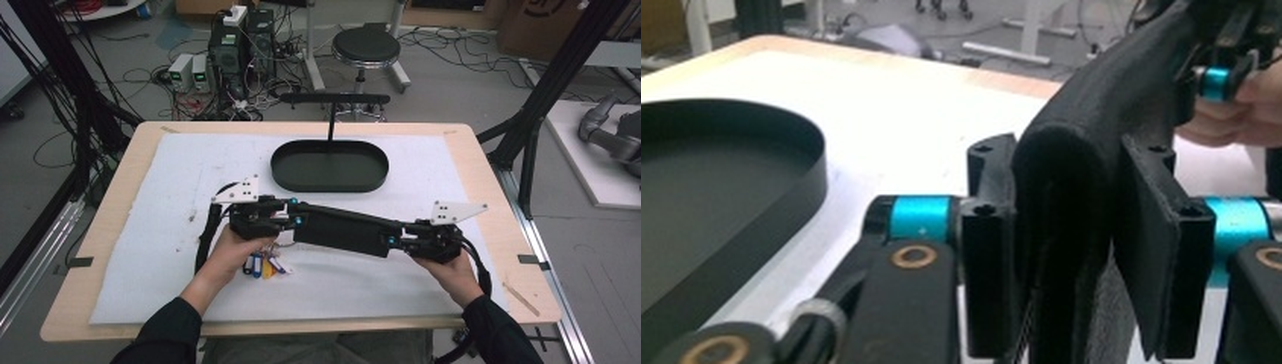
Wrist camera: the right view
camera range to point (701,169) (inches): 13.8
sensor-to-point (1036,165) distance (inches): 3.6
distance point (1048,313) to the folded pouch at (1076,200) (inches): 0.8
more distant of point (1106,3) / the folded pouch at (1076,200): point (1106,3)
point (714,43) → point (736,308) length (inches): 85.5
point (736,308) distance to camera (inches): 9.6
